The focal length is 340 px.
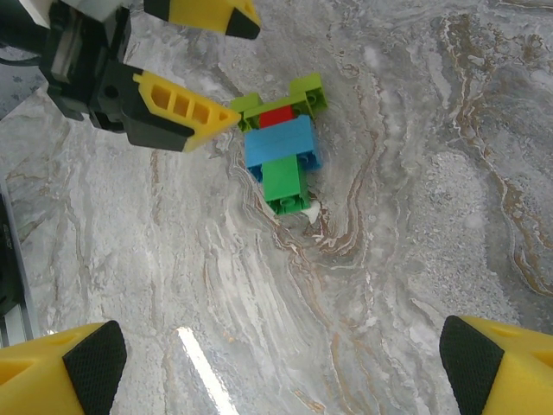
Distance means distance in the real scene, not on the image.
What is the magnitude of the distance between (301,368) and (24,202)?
0.43 m

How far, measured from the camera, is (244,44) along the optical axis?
42.8 centimetres

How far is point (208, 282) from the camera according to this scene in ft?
1.00

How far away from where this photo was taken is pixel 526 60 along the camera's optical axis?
0.29 metres

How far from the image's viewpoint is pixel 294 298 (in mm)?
271

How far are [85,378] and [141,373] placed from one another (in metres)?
0.25

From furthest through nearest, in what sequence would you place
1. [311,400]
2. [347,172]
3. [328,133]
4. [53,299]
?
[53,299] → [328,133] → [347,172] → [311,400]

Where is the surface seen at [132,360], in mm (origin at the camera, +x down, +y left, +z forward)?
(136, 129, 298)

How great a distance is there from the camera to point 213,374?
0.880 feet

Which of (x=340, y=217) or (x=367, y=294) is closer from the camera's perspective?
(x=367, y=294)

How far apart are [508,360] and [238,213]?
0.891 ft

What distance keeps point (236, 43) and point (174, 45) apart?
10.8 cm

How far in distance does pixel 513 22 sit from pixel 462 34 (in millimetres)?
42

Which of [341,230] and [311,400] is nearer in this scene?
[311,400]

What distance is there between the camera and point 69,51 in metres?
0.15

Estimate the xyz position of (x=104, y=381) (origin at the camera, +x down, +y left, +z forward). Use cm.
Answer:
(4.4, 4.4, 8.5)

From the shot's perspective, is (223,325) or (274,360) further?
(223,325)

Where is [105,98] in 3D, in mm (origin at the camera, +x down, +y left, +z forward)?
(-52, 82, 160)

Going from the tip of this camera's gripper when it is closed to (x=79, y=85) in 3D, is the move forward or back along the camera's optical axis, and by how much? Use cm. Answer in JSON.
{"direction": "forward", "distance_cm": 7.6}

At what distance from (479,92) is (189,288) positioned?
31.0cm

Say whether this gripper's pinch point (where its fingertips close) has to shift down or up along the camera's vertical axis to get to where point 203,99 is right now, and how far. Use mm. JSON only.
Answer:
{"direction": "up", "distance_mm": 95}

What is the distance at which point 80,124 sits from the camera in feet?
1.58

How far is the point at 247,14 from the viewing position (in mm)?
206

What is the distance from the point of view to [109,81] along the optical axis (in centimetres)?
15.9

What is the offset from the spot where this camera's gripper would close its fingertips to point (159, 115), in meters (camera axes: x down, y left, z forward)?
(-0.082, 0.061, 0.077)

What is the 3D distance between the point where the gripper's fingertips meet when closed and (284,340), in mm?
180

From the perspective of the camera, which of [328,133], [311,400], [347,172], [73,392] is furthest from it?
[328,133]
